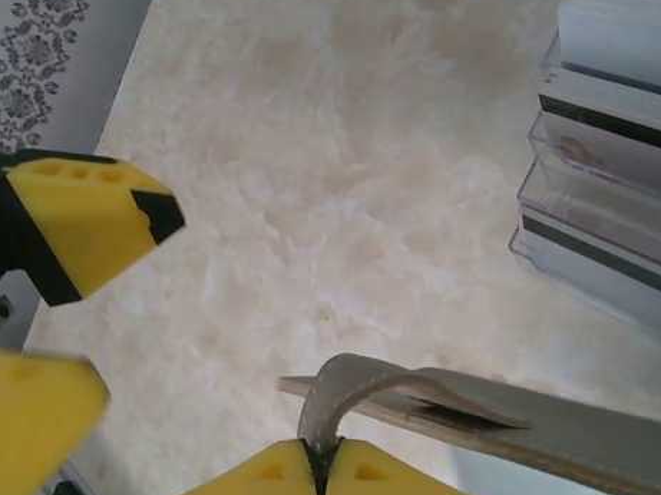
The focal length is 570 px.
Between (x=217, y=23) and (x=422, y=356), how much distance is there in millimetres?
369

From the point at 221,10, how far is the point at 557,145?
377mm

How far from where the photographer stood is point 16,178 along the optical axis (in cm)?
19.9

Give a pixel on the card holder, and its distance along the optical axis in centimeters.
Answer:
(578,449), 10.2 centimeters

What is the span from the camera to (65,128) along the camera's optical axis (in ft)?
2.097

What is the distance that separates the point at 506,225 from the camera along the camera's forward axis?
0.337 m

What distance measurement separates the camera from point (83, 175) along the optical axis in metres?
0.210

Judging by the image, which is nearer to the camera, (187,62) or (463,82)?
(463,82)

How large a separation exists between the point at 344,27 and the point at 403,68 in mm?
70

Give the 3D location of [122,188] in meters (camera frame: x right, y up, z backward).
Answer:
(-0.075, 0.021, -0.201)

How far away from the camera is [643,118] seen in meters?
0.214

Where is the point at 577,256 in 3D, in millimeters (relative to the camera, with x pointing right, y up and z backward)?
(120, -4, -276)

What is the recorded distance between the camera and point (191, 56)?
54.5 centimetres

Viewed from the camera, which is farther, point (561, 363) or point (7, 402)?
point (561, 363)

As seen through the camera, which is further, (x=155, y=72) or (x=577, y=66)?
(x=155, y=72)

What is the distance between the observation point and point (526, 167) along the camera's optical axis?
1.099 feet

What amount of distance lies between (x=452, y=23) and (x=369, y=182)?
0.392ft

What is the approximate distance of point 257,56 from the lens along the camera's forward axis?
0.489 metres
